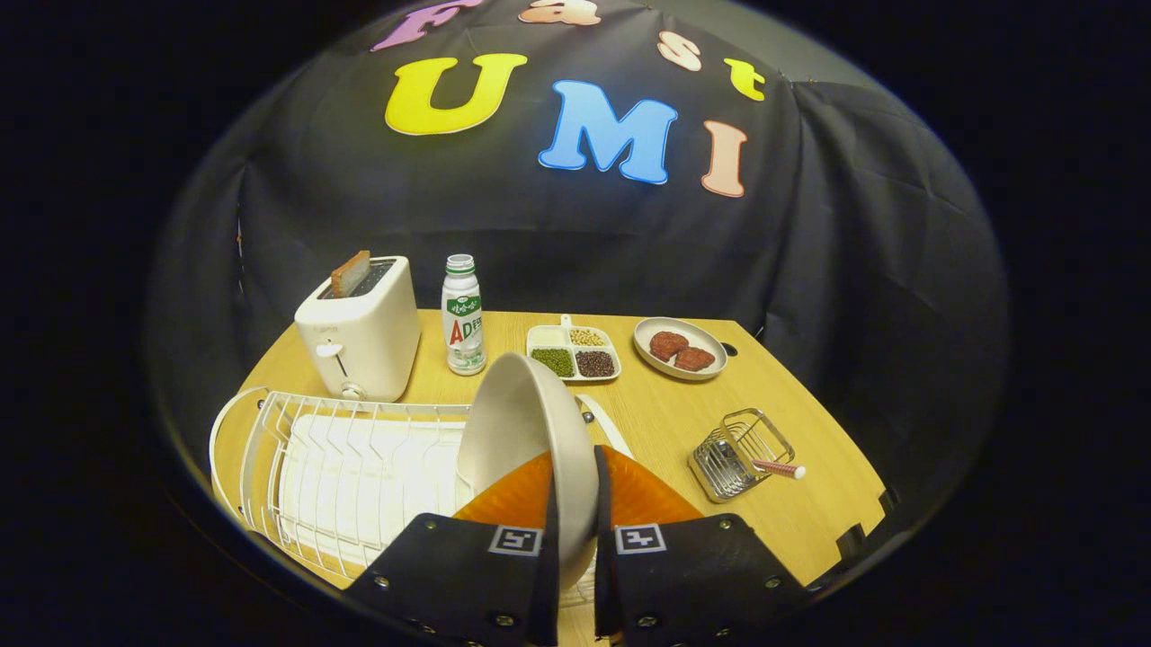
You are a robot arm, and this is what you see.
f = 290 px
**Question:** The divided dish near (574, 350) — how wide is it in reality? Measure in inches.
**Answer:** About 5.9 in.

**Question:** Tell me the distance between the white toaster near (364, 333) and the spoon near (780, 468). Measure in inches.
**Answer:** About 17.4 in.

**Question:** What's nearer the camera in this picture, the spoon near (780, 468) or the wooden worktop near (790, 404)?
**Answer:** The spoon.

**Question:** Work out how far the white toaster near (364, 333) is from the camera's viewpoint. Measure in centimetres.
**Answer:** About 25.1 cm.

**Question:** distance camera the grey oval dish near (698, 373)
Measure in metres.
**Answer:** About 0.463 m.

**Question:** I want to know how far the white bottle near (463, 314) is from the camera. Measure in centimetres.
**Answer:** About 34.3 cm.

